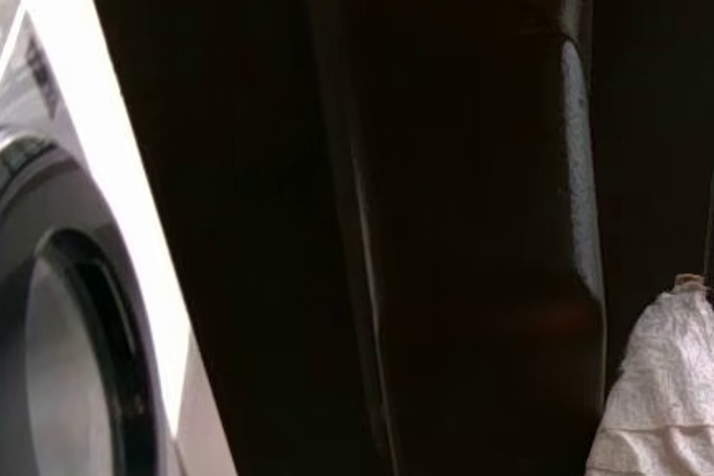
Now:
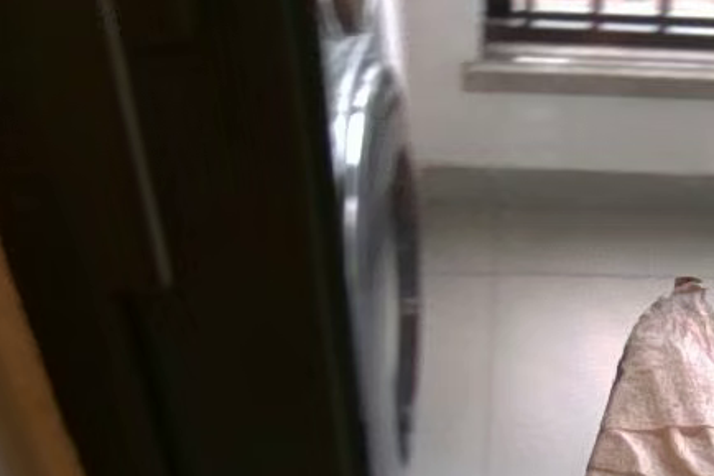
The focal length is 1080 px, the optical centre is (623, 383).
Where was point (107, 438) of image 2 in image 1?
out of view
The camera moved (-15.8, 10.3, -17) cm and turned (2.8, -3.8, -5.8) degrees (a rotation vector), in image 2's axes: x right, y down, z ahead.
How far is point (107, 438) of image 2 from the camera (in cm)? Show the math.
Same point in image 1: out of view, so can't triangulate
Depth by eye ≈ 37.0 cm
